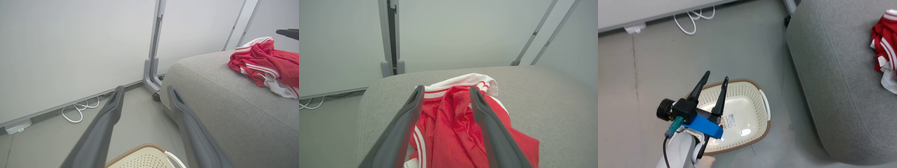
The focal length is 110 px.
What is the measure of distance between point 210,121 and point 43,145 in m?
0.702

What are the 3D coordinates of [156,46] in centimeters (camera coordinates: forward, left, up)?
(78.4, -5.0, 23.3)

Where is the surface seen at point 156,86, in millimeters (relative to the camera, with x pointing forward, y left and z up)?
(822, -52, -44)

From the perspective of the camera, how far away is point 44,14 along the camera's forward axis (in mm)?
376

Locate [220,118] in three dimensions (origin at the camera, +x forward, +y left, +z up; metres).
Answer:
(0.370, -0.235, -0.127)

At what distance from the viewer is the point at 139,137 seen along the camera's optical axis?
0.565 m

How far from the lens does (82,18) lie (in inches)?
17.77

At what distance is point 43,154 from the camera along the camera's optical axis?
0.440 metres

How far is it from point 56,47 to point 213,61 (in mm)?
663

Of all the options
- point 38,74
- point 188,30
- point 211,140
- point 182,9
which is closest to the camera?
point 211,140

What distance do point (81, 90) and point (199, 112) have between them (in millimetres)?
584

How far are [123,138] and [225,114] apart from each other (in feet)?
1.476

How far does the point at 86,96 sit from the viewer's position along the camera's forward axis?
64.1 centimetres

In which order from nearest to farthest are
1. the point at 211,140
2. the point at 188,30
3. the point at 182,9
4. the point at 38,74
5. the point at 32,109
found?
the point at 211,140 < the point at 38,74 < the point at 32,109 < the point at 182,9 < the point at 188,30

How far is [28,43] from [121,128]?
0.524 m

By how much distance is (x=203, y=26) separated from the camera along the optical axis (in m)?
0.986

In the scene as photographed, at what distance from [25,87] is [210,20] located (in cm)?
133.0

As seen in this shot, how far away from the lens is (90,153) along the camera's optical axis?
0.054 m

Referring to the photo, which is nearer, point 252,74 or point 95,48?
point 252,74

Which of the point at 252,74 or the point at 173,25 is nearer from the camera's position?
the point at 252,74

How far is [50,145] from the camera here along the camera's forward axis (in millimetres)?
474

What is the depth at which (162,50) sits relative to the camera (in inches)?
33.06

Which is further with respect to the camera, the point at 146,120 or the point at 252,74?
the point at 146,120
